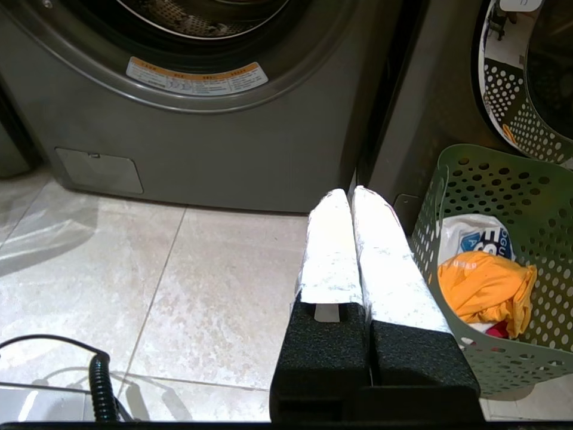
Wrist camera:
Seen from the camera, the point at (5, 131) lies at a depth of 852 mm.
Comparing how far the point at (108, 272) and the point at (518, 356) are from the camera, the nearer is the point at (518, 356).
From the lens, the point at (227, 272) is about 841 mm away.
Depth-wise, the point at (64, 213) exceeds the point at (306, 114) by 192 mm.
Looking through the camera, the point at (253, 59) is about 673 mm away.
